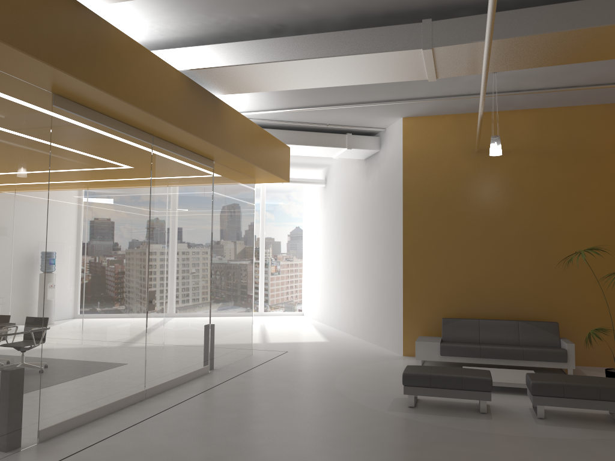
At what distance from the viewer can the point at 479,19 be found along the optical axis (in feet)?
18.4

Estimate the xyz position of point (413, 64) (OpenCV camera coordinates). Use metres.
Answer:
(1.24, -1.94, 6.22)

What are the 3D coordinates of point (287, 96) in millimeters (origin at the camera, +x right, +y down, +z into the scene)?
(-330, -2259, 9004)

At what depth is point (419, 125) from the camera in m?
10.1

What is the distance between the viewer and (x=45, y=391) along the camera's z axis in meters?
4.99

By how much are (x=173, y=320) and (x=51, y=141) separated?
3010 millimetres

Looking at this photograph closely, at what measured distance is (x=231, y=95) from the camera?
8.97 m

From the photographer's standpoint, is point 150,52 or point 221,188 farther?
point 221,188

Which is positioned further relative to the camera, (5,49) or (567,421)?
(567,421)

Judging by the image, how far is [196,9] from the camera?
19.6 ft

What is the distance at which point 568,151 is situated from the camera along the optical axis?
9.32 m

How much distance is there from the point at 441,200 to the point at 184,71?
17.6 feet

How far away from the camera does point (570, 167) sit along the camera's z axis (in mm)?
9294

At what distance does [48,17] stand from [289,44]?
8.76 ft

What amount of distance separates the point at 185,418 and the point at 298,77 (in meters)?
4.26

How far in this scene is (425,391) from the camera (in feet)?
20.4

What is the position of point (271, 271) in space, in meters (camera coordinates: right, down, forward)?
(-1.18, 1.36, 17.55)

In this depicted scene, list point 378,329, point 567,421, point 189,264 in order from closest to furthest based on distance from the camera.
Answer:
1. point 567,421
2. point 189,264
3. point 378,329

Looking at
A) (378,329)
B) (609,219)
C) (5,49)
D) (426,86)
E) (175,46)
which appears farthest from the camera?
(378,329)

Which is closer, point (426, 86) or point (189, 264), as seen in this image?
point (189, 264)

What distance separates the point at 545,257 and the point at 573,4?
5.03 metres

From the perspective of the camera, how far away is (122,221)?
614cm

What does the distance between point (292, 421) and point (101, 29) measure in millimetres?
4362
